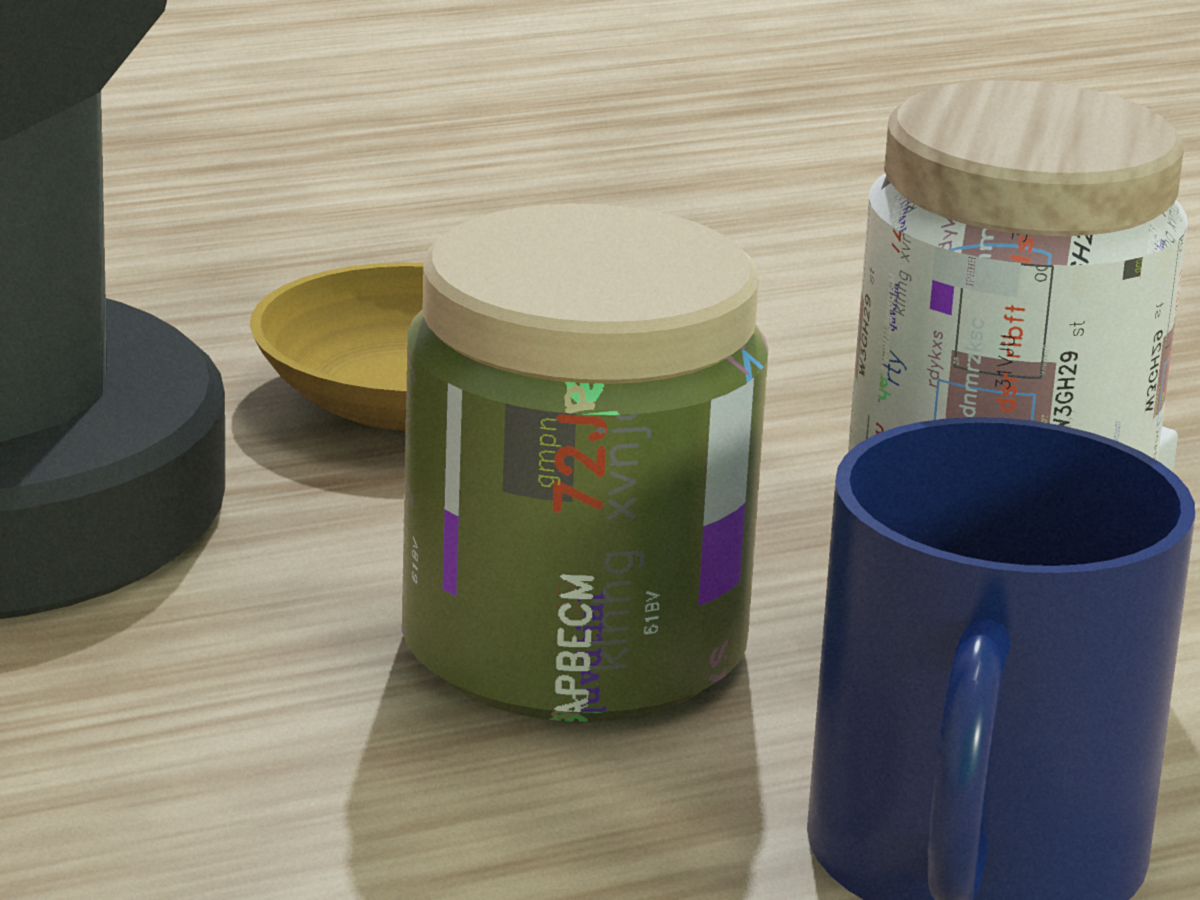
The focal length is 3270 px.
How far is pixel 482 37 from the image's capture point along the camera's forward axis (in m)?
1.23

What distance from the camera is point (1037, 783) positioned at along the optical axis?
2.204 ft

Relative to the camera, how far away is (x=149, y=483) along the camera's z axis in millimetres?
802

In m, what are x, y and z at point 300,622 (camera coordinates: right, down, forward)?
(-0.073, 0.042, 0.800)

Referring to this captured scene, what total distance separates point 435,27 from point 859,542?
0.60m

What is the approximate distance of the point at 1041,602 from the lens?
654mm

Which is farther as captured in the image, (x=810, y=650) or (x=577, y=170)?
(x=577, y=170)

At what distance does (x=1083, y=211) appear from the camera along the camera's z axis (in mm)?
725

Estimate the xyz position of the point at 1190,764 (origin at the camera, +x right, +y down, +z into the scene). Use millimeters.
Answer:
(136, 73, 755)

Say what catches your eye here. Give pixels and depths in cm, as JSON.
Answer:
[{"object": "jar", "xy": [582, 460], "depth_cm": 72.6}]

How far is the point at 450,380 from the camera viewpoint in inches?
28.89

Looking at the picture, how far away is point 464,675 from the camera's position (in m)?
0.76

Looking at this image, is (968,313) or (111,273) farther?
(111,273)

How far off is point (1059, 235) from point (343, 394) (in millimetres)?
229

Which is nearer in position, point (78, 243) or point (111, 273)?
point (78, 243)

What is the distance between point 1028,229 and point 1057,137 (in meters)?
0.03

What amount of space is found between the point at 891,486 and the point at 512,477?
8.5 cm

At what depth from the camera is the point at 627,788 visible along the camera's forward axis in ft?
2.41
